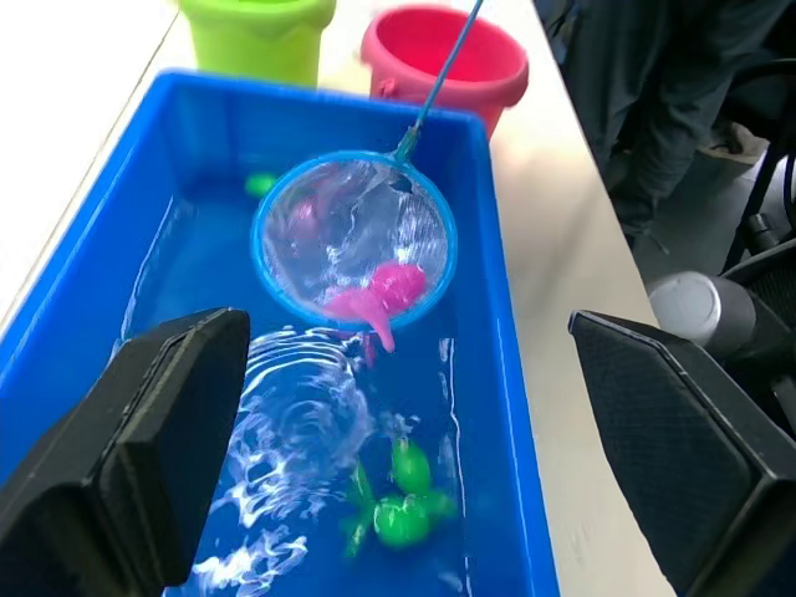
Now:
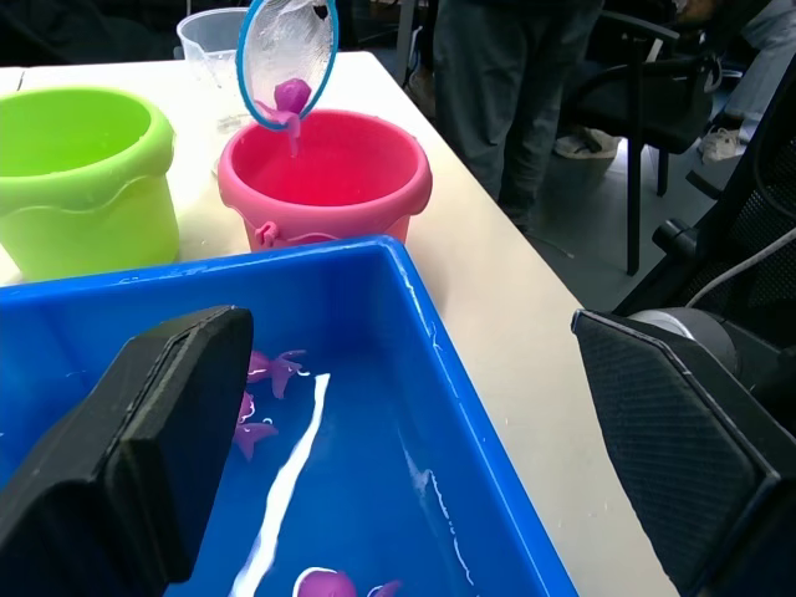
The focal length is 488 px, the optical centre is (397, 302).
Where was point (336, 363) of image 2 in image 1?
hidden
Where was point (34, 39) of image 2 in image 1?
out of view
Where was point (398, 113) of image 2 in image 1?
[530, 43]
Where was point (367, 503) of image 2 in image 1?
hidden
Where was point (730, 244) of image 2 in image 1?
out of view
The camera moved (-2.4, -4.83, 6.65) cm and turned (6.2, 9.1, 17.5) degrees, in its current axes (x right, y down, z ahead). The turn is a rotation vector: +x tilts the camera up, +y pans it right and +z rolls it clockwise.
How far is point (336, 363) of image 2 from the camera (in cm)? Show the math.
In image 1: hidden, so can't triangulate
Depth by eye ≈ 24.1 cm
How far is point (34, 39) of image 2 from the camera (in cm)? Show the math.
In image 1: out of view, so can't triangulate
Depth by eye ≈ 85.9 cm
